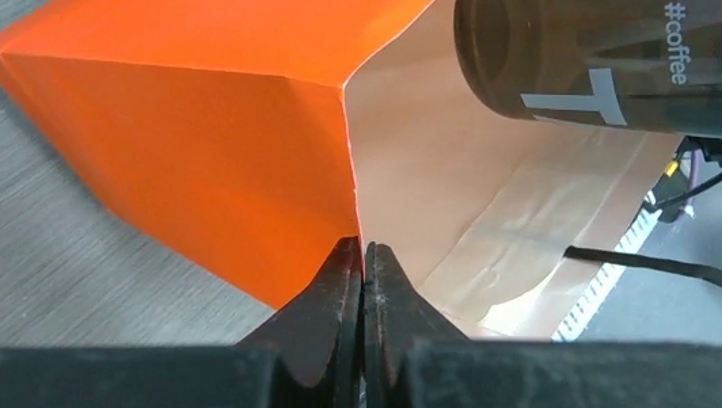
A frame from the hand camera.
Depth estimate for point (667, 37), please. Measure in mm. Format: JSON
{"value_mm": 153}
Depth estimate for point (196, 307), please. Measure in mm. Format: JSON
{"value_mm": 366}
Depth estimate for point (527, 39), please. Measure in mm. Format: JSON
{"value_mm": 190}
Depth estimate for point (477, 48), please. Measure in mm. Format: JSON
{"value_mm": 209}
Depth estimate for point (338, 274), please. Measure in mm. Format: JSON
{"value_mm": 113}
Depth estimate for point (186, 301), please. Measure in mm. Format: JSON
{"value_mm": 364}
